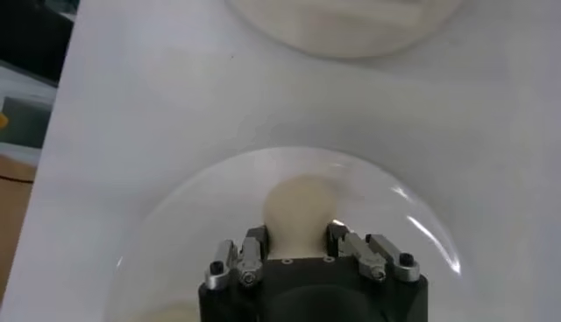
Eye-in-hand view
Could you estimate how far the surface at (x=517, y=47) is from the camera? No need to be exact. 32 cm
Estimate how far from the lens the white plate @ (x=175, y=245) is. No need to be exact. 25 cm
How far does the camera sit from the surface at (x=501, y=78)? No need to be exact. 31 cm
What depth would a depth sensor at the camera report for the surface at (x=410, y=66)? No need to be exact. 30 cm
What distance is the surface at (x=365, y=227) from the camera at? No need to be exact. 26 cm
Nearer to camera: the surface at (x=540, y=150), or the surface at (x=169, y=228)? the surface at (x=169, y=228)
